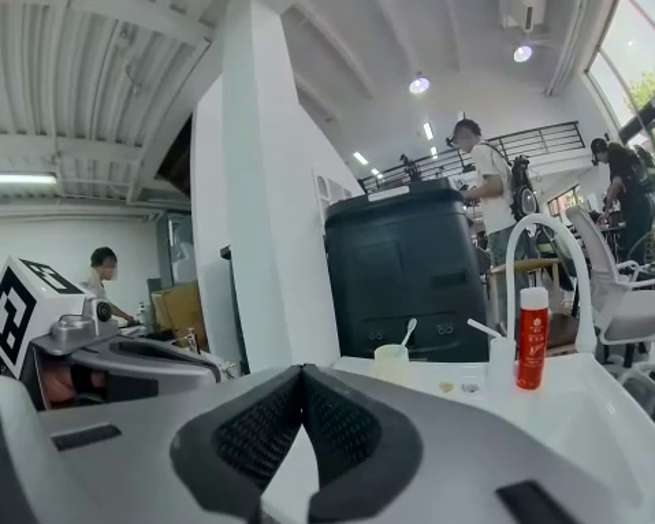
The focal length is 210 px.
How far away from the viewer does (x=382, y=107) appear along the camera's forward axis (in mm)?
4357

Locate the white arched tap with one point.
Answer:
[587,300]

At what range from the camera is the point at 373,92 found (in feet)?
12.989

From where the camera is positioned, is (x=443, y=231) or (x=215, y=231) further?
(x=215, y=231)

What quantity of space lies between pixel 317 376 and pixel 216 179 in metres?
1.653

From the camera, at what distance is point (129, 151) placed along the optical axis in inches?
61.37

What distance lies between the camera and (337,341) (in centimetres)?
69.9

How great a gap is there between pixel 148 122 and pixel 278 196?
2.220 metres

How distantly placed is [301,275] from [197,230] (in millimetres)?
1056

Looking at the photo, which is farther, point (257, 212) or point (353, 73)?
point (353, 73)

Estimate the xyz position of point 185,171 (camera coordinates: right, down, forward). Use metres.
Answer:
(-1.779, -1.158, 2.134)

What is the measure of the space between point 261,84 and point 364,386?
0.831m

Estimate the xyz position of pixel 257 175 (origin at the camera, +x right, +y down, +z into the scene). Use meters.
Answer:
(-0.191, -0.242, 0.529)

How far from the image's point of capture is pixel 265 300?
1.759ft

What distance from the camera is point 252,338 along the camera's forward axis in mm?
579

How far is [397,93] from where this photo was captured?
13.092ft

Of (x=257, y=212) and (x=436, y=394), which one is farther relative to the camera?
(x=257, y=212)

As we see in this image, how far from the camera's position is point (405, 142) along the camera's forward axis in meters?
5.164
